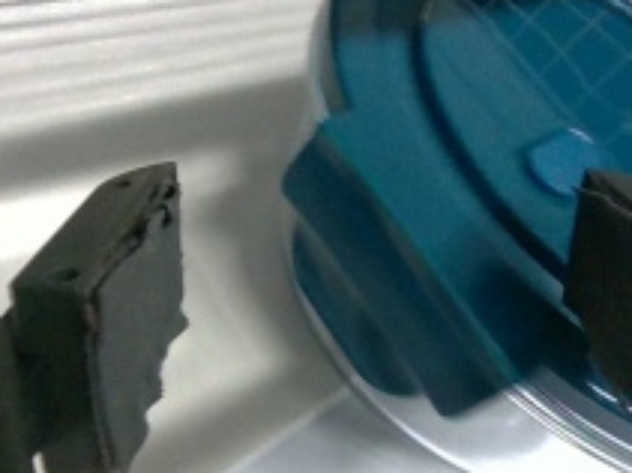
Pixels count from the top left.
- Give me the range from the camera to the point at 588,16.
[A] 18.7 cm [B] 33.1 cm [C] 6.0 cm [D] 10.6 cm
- A
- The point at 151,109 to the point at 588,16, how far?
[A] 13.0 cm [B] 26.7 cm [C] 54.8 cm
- A
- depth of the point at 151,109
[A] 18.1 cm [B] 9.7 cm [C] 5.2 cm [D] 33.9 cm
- A
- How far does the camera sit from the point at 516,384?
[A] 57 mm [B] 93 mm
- B
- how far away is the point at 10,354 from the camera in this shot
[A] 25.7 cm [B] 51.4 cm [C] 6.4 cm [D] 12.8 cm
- C
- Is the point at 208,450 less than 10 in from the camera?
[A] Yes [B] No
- A
